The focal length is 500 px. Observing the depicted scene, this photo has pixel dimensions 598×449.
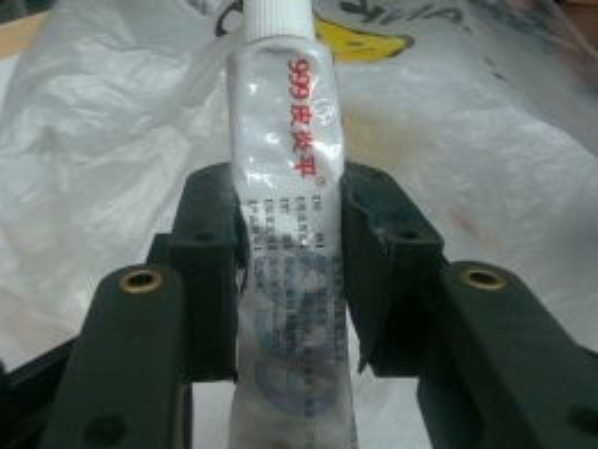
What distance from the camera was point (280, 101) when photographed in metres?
0.09

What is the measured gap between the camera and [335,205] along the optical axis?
0.299 ft

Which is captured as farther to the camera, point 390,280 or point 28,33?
point 28,33

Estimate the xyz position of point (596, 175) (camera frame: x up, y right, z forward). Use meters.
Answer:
(0.037, 0.224, 0.394)

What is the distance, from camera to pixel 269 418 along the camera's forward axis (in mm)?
92

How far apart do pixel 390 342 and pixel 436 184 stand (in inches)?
11.64

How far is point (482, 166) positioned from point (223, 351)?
341mm

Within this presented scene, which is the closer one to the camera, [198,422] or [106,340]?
[106,340]

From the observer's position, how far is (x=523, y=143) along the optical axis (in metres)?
0.41

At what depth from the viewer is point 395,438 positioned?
221mm

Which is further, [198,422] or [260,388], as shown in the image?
[198,422]

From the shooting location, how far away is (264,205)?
0.292ft

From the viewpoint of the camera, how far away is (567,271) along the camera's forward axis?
0.32 m

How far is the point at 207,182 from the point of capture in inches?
3.70

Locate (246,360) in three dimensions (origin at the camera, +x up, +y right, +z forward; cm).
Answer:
(-2.6, -1.0, 9.5)

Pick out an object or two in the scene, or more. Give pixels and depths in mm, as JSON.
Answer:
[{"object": "white ointment tube", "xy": [278, 193], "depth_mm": 89}]

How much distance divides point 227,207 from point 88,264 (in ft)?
0.66

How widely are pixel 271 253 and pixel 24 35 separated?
45.3 cm
